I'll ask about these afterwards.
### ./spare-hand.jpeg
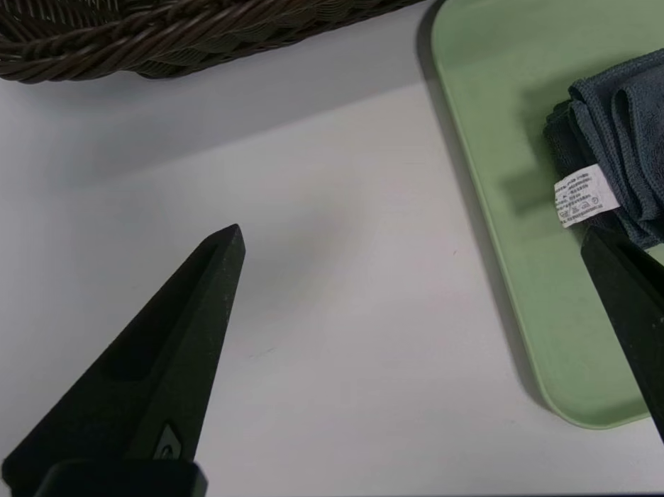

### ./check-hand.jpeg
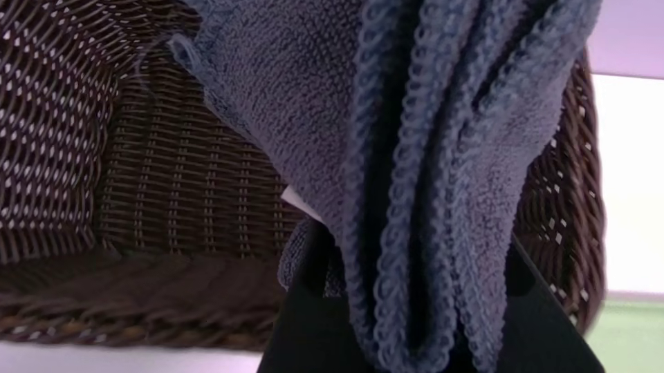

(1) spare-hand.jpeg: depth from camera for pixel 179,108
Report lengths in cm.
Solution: 29.7
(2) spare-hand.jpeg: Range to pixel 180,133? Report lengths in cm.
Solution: 29.6
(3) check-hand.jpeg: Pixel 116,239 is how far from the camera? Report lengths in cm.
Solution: 28.0
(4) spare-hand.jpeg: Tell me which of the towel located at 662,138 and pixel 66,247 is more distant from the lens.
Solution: pixel 66,247
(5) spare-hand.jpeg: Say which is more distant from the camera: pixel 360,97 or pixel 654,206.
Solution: pixel 360,97
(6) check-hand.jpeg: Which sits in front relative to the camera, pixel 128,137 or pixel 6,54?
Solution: pixel 6,54
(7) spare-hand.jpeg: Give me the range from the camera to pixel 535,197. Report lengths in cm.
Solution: 26.0
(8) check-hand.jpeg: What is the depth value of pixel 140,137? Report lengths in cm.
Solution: 30.1
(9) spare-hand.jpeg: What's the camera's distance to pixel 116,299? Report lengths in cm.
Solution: 29.5
